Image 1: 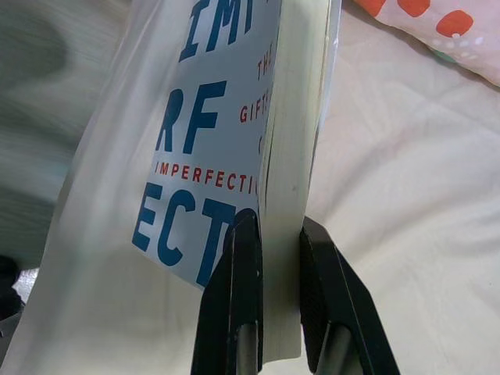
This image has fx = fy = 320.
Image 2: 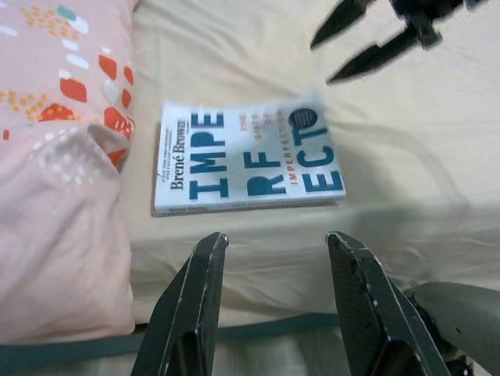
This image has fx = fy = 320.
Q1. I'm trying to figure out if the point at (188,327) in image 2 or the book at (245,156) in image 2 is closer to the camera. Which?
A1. the point at (188,327) in image 2

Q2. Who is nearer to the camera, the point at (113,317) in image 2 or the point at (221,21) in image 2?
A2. the point at (113,317) in image 2

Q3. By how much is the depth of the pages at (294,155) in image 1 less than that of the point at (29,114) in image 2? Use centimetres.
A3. 16.6cm

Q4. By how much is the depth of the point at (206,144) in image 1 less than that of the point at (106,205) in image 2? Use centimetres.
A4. 11.7cm

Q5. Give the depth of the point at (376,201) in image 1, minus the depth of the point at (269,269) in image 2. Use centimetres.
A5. -9.5cm

